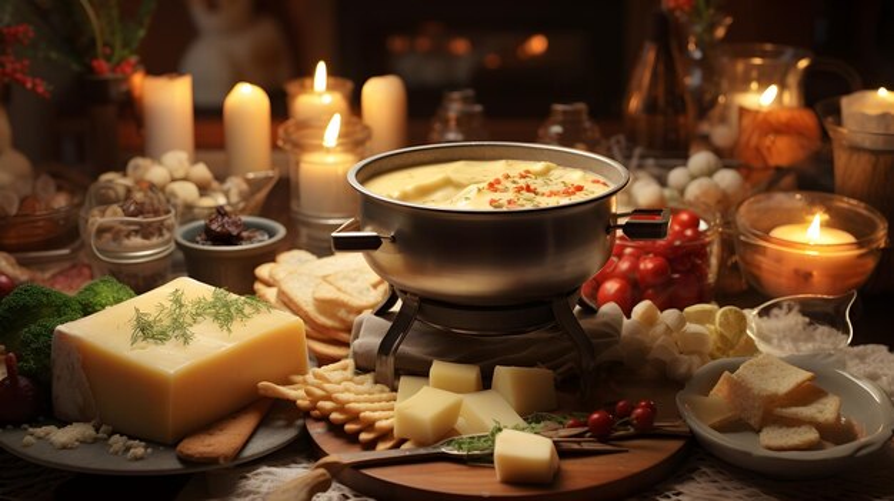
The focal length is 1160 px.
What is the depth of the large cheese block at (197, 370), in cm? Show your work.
Edges: (84, 420), (305, 330)
Actual span ~ 33.9 cm
Span in the image = sqrt((305 - 84)**2 + (420 - 330)**2) = 239 px
Depth = focal length * actual span / span in the image = 1160 * 33.9 / 239 = 164.5 cm
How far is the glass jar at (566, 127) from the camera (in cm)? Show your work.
Edges: (536, 137), (603, 138)
Actual span ~ 15.3 cm
Span in the image = sqrt((603 - 536)**2 + (138 - 137)**2) = 67 px
Depth = focal length * actual span / span in the image = 1160 * 15.3 / 67 = 264.9 cm
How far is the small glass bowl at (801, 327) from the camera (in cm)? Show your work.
Edges: (746, 329), (851, 319)
Actual span ~ 17.7 cm
Span in the image = sqrt((851 - 746)**2 + (329 - 319)**2) = 105 px
Depth = focal length * actual span / span in the image = 1160 * 17.7 / 105 = 195.5 cm
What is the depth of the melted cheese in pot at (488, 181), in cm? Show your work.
Edges: (363, 184), (610, 184)
Actual span ~ 39.2 cm
Span in the image = 610 - 363 = 247 px
Depth = focal length * actual span / span in the image = 1160 * 39.2 / 247 = 184.1 cm
